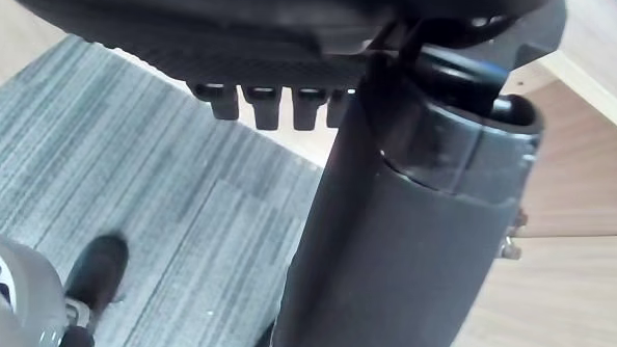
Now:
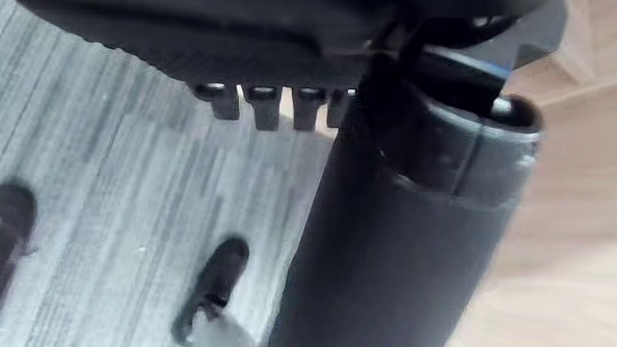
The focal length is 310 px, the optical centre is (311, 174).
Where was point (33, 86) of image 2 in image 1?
[150, 151]
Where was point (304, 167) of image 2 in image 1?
hidden
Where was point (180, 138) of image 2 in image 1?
[260, 206]
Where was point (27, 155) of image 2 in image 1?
[134, 211]
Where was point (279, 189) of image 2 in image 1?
hidden
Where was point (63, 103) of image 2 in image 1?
[171, 167]
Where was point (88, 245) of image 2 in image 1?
[166, 301]
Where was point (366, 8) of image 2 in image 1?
on the gripper
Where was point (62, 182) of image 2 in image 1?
[157, 238]
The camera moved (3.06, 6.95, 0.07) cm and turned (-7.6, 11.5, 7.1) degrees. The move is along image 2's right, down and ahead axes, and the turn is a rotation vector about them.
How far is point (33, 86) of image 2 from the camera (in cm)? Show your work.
In image 1: (150, 151)
Lens distortion: small
Without the rotation = (150, 151) rotated by (7.6, -11.5, -7.1) degrees = (52, 130)
Disparity in y = 130 − 86 = 44 px
Pixels from centre = 130 − 174 = -44 px
Depth = (focal length × move down − pixels from centre × move ahead) ÷ disparity = (310 × 6.95 − (-44) × 0.07) ÷ 44 = (2154.5 − (-3.08)) ÷ 44 = 2157.58 ÷ 44 = 49.0 cm
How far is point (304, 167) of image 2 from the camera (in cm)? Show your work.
In image 1: hidden, so can't triangulate
Depth by eye ≈ 71.0 cm
